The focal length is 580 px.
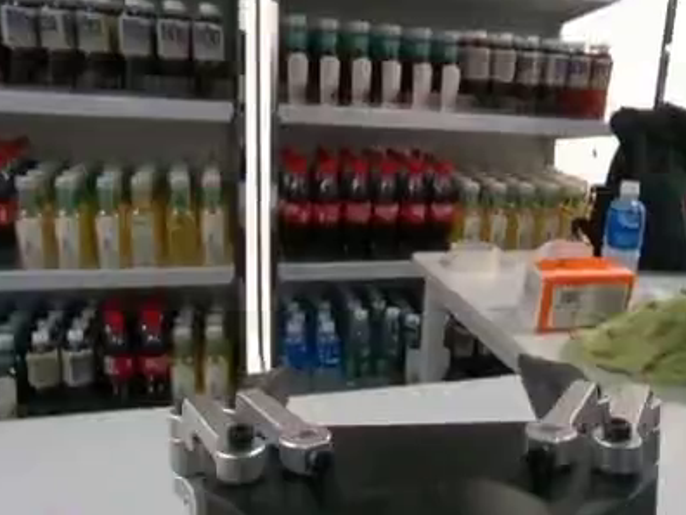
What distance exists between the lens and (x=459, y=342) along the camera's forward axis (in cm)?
148.4

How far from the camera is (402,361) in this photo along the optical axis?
1.459 meters

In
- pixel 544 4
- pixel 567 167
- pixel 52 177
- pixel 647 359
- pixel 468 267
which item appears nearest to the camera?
pixel 647 359

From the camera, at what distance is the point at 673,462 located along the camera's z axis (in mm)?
505

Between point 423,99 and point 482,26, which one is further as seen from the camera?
point 482,26

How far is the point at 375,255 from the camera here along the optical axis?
1.383m

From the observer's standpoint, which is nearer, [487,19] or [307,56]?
[307,56]

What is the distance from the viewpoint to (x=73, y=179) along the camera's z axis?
4.086ft

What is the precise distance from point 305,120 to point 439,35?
0.386 m

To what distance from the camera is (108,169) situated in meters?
1.327

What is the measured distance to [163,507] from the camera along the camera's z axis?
1.458ft

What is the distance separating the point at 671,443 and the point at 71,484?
53.8cm

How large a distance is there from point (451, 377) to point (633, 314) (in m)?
0.799

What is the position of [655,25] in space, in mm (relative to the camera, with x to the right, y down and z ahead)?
(1090, -809, 1887)

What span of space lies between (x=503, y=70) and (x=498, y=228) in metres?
0.388

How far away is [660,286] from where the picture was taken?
105.0 cm

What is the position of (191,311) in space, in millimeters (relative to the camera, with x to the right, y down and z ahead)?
(-370, 132, 1459)

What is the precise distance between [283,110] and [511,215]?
62.6cm

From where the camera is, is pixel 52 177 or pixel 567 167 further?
pixel 567 167

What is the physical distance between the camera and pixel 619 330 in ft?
2.291

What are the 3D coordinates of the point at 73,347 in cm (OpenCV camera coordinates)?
(-57.8, 19.4, 129.3)

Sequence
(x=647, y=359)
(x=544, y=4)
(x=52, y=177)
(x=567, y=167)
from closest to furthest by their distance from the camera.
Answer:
1. (x=647, y=359)
2. (x=52, y=177)
3. (x=544, y=4)
4. (x=567, y=167)

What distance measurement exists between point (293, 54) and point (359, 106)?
0.185m
